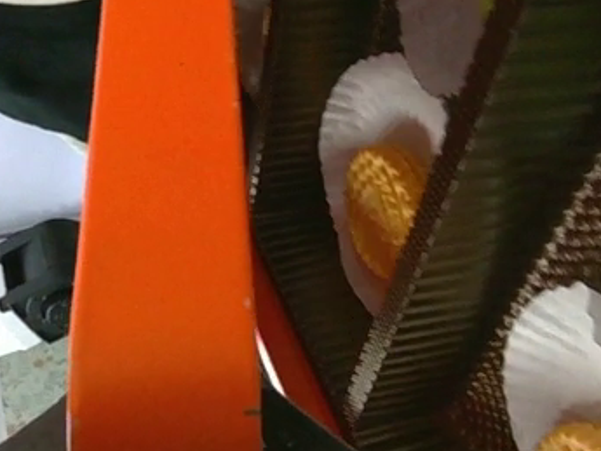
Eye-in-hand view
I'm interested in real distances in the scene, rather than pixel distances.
- Now find how far the spot at pixel (225,427) is from the spot at pixel (460,324).
- 16.1 cm
- Now find how far the spot at pixel (408,74) is from the spot at pixel (302,323).
- 9.9 cm
- Now find how far the spot at pixel (269,220) is from the spot at pixel (486,117).
- 15.1 cm
- Can you tell how far the spot at pixel (408,74) is from the camera?
- 26.0 cm
- Depth reading at the spot at pixel (269,220)?
- 32.0 cm
- Camera-wise, the spot at pixel (389,54) or the spot at pixel (225,427), which is closer?
- the spot at pixel (225,427)
